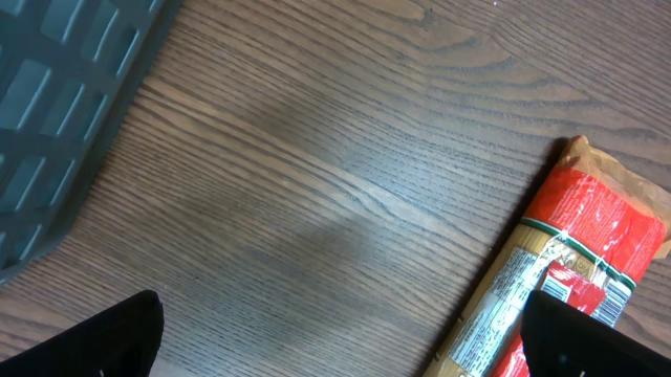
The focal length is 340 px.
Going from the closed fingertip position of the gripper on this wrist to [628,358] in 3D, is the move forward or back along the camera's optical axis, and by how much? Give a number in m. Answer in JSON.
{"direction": "back", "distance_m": 0.036}

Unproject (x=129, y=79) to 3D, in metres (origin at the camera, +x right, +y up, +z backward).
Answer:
(-0.119, 0.064, -0.194)

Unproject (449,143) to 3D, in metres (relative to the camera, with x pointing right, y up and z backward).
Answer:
(0.076, 0.031, -0.229)

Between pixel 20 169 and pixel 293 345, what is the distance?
17.1 cm

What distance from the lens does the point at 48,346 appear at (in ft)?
0.211

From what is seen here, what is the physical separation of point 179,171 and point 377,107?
13.5 centimetres

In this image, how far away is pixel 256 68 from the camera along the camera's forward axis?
220 millimetres

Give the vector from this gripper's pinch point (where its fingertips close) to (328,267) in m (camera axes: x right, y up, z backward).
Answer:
(-0.004, -0.018, -0.128)

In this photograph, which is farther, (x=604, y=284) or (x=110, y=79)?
(x=604, y=284)

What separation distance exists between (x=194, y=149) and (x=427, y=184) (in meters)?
0.153

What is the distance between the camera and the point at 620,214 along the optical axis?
20.4 centimetres

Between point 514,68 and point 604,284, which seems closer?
point 604,284

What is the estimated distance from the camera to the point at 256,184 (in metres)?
0.220

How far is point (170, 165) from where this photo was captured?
0.708ft

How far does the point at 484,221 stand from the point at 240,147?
0.170 meters

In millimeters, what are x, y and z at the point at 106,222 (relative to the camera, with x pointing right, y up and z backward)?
(-145, -21, -213)

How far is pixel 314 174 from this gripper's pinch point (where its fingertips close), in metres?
0.135

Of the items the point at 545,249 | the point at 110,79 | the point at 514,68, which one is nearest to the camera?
the point at 110,79

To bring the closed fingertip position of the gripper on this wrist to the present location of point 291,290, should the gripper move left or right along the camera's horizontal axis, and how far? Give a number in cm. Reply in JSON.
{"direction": "left", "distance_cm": 2.8}

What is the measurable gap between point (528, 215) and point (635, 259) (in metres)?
0.067

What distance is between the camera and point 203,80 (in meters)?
0.217

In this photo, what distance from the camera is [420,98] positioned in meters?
0.228

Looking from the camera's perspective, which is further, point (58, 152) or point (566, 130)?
point (566, 130)

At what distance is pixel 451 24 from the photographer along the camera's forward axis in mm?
229

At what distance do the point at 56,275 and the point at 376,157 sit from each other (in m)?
0.217

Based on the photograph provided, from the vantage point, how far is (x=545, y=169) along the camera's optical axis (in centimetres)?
23.4

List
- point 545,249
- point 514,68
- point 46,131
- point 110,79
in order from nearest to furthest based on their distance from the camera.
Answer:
point 46,131 < point 110,79 < point 545,249 < point 514,68
